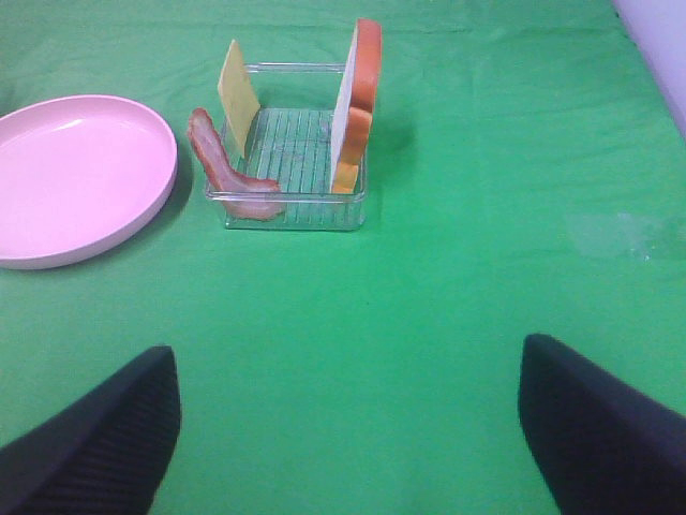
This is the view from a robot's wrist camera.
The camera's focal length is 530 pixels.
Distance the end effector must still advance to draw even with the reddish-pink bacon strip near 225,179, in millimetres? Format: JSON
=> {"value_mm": 335}
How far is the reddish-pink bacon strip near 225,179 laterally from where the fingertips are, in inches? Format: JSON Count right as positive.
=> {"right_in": -3.6}
